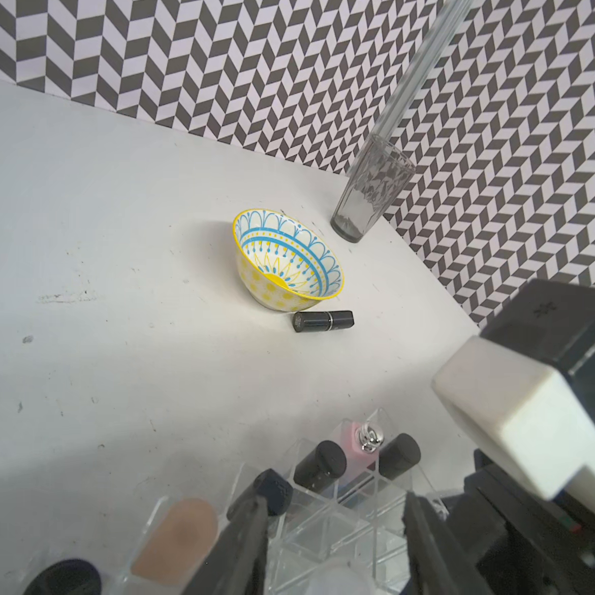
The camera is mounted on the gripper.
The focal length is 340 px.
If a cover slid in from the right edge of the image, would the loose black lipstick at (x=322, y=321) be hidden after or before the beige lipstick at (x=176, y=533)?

before

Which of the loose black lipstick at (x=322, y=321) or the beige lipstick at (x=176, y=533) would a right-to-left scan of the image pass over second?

the beige lipstick

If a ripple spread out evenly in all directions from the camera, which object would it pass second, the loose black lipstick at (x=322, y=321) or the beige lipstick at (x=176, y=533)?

the loose black lipstick

